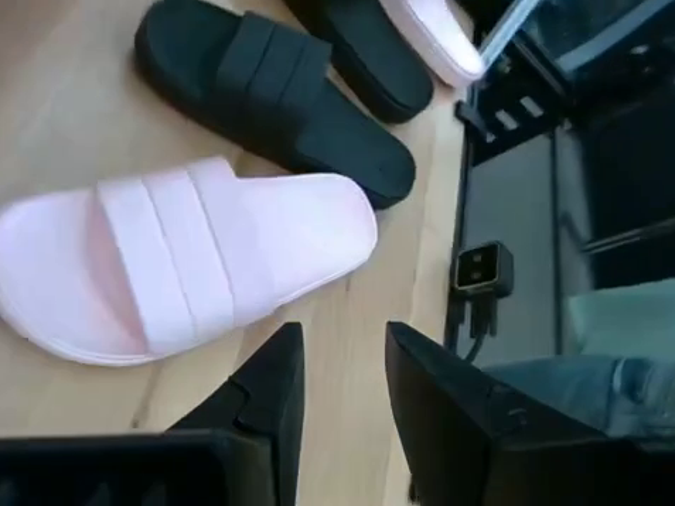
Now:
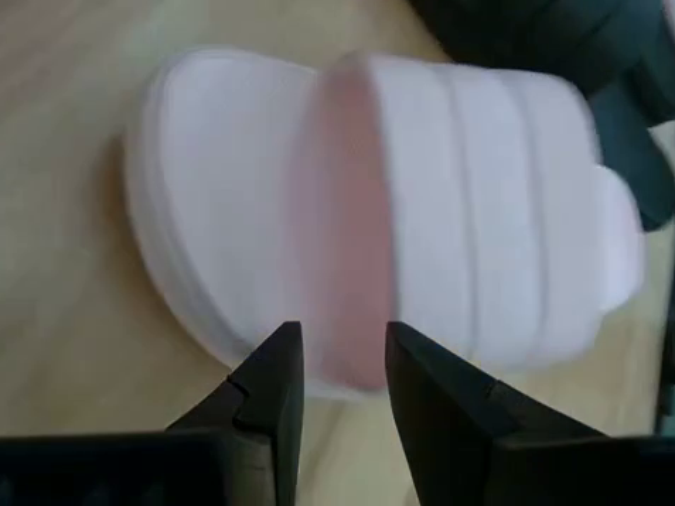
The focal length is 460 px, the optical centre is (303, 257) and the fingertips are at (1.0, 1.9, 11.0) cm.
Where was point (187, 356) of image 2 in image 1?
[61, 369]
